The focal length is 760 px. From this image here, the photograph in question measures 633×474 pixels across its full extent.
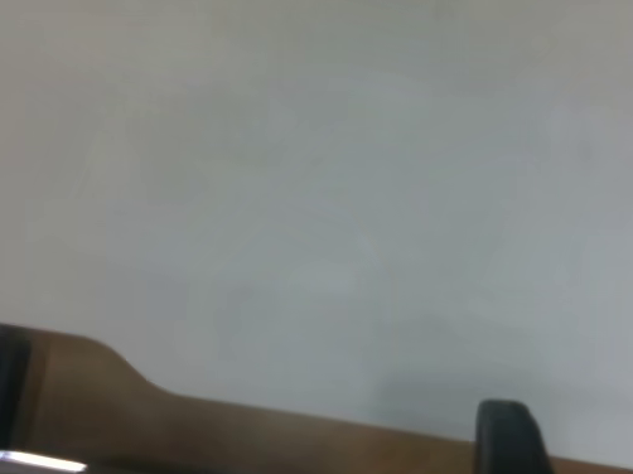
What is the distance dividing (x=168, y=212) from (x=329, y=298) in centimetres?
11.1

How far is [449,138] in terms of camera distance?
0.471 meters

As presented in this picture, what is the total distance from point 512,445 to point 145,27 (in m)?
0.433

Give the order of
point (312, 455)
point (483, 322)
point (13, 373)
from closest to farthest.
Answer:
point (483, 322), point (312, 455), point (13, 373)

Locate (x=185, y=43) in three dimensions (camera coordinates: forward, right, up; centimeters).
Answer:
(48.4, -8.0, 11.9)

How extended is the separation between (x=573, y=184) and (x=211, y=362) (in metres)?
0.243

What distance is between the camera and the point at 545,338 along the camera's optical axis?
451mm

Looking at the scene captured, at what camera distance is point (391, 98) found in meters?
0.475

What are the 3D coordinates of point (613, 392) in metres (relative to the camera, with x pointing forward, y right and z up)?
(0.445, 0.174, -0.092)

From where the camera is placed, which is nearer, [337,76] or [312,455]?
[337,76]

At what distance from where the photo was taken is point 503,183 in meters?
0.466

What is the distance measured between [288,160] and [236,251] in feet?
0.210

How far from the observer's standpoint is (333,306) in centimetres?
45.8

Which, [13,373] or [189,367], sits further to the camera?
[13,373]

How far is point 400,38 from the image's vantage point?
0.480 m

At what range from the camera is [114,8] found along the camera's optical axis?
488 mm

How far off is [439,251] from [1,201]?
26.5 centimetres

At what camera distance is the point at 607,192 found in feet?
1.519

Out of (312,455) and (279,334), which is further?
(312,455)

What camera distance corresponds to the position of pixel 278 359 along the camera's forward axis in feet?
1.489

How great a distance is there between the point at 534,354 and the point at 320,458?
2.707 feet

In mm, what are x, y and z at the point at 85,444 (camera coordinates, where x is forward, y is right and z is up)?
(1356, -405, -365)

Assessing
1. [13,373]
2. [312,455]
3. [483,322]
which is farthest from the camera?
[13,373]
